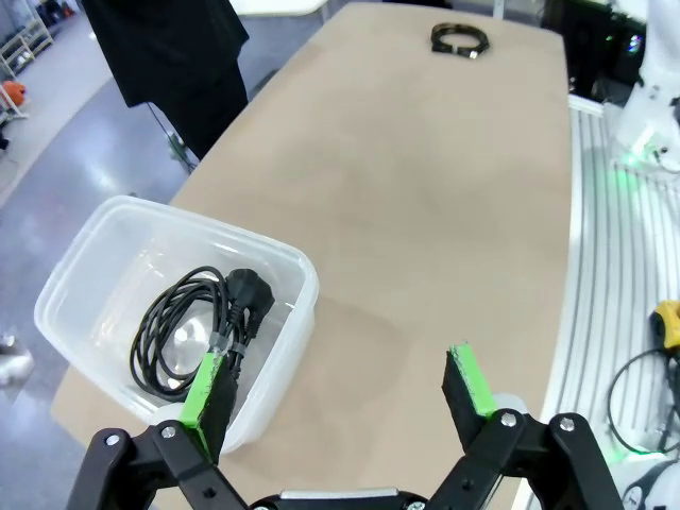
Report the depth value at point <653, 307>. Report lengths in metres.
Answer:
Somewhere near 0.533 m.
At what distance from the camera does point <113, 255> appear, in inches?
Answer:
The camera is 18.6 in from point <113, 255>.
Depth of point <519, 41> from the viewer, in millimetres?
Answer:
746 mm.
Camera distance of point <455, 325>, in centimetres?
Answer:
Around 42.9 cm.
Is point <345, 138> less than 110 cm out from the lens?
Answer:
yes
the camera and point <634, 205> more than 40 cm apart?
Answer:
yes
